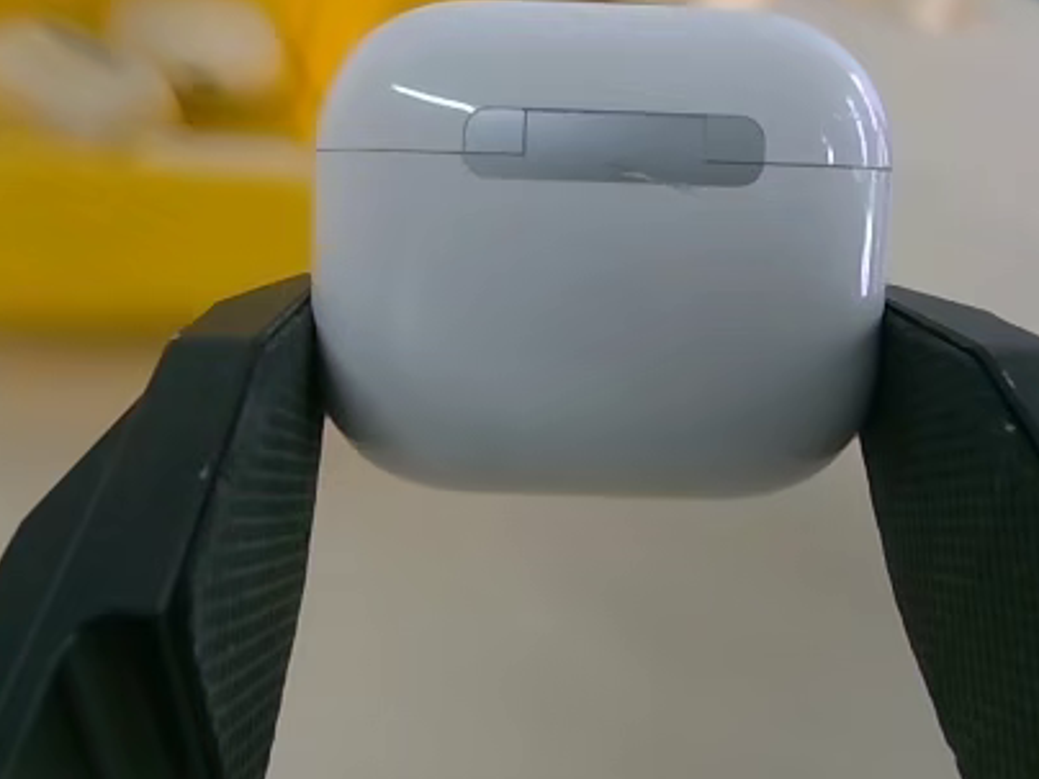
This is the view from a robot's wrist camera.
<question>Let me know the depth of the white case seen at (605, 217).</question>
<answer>8.5 cm.</answer>
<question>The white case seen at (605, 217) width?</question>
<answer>4.9 cm.</answer>
